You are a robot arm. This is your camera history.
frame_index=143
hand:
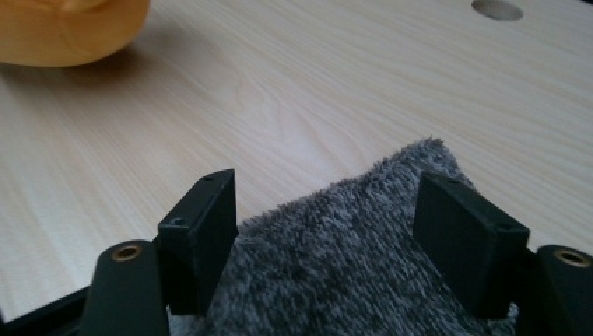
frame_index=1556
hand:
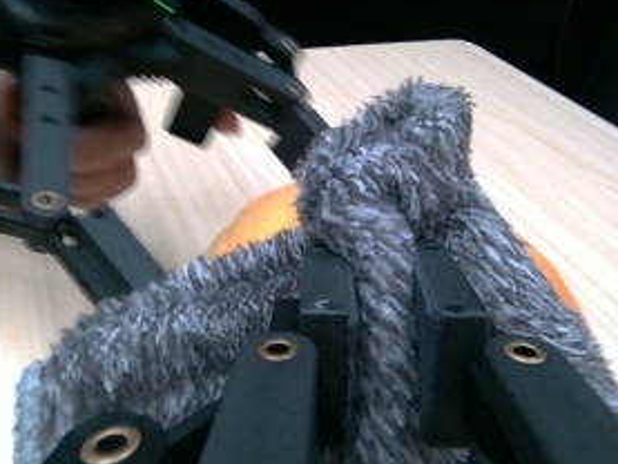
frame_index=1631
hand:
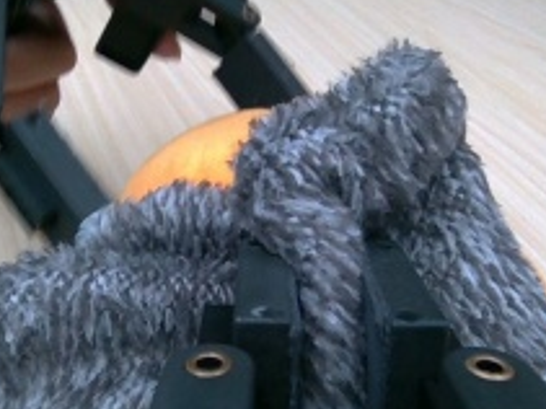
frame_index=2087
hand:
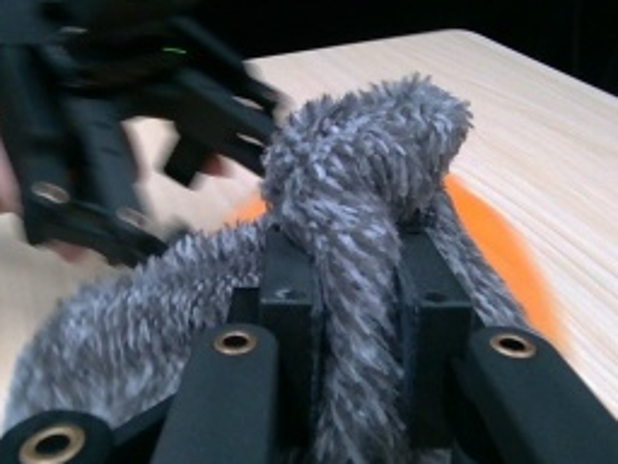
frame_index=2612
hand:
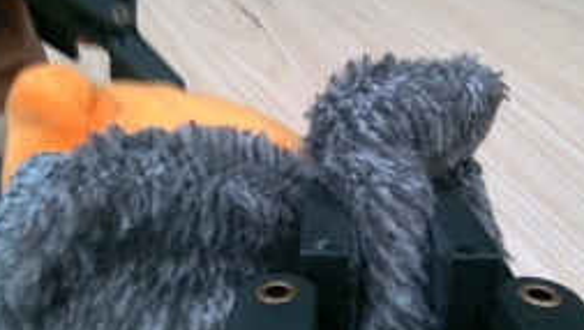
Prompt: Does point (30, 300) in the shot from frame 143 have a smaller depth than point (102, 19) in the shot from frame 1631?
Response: yes

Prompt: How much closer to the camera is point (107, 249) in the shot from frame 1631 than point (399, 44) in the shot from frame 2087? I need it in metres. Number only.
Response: 0.522

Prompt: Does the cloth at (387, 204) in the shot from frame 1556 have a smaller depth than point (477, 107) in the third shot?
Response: yes

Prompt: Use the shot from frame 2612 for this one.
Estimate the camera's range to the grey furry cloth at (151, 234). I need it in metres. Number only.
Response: 0.092

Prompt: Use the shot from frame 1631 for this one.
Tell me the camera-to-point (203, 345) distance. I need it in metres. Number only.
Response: 0.070

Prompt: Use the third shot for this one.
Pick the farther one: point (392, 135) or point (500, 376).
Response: point (392, 135)

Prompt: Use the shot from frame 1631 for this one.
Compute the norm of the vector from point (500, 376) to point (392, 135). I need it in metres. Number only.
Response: 0.040

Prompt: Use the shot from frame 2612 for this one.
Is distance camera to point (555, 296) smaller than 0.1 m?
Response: yes

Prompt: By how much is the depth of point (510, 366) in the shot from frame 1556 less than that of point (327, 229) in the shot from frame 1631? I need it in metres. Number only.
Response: 0.020

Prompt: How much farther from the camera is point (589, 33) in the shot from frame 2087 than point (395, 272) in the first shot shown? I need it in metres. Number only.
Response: 1.315

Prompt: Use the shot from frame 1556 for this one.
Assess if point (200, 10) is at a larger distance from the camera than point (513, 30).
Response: no

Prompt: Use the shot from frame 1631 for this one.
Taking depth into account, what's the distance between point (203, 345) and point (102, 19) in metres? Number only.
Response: 0.431

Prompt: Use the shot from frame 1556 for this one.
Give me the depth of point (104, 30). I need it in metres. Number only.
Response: 0.150

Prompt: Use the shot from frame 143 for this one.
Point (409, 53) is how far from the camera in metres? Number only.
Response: 0.254

